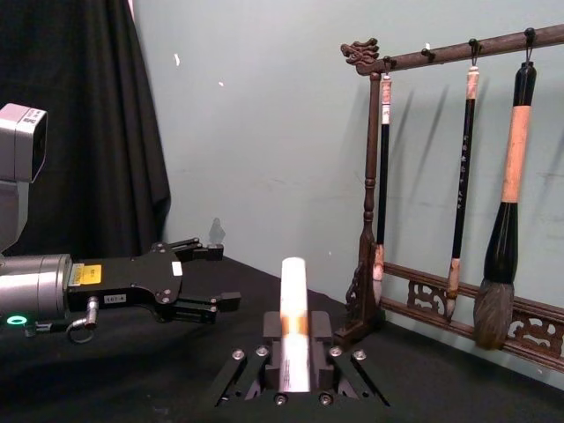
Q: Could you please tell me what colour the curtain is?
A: The curtain is black.
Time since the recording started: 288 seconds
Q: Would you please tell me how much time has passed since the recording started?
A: 288 seconds have passed since the recording started.
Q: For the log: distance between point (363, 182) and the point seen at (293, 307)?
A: 36.6 centimetres
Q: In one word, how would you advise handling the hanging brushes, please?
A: Gently
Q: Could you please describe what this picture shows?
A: A gripper holds a pale upright object with an orange band on a dark surface, with another robot gripper to the left and brushes hanging from a carved wooden rack to the right.
